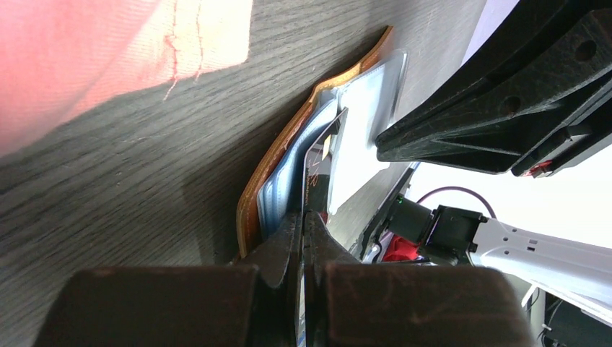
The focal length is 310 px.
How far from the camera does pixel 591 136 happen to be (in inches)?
5.81

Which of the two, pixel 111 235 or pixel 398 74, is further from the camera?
pixel 398 74

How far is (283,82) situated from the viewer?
119 millimetres

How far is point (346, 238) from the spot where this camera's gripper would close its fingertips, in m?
0.22

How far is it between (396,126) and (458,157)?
4.6 cm

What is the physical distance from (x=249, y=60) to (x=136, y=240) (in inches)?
2.50

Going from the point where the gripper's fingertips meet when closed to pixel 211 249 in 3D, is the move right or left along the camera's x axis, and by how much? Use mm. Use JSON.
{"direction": "left", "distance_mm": 36}

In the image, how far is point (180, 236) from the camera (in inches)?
4.14

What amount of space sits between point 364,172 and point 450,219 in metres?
0.32

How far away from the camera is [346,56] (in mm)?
157

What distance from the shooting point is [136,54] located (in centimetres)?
6.1

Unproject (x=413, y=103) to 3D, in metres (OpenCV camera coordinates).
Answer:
(0.121, -0.082, 0.351)

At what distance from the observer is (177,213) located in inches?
3.91

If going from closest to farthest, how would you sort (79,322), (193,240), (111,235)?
1. (79,322)
2. (111,235)
3. (193,240)

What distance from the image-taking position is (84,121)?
0.209 ft

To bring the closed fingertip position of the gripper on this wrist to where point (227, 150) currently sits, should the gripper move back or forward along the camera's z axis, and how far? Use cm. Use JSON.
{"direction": "back", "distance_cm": 4.2}

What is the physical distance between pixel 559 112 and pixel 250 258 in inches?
5.97

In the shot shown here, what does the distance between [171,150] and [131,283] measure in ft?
0.20

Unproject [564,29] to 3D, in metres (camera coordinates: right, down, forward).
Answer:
(0.113, -0.063, 0.134)

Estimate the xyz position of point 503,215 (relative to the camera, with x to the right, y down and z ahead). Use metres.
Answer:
(0.467, 0.095, 0.730)

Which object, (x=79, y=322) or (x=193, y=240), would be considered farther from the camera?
(x=193, y=240)

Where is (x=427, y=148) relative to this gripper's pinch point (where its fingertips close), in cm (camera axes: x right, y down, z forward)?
(7.6, -3.4, 3.9)

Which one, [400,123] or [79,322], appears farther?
[400,123]

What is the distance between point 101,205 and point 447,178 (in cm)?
81.2

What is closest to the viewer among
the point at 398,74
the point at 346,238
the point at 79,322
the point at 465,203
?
the point at 79,322

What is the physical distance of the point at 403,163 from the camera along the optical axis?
1.638ft

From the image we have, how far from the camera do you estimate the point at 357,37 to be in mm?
158
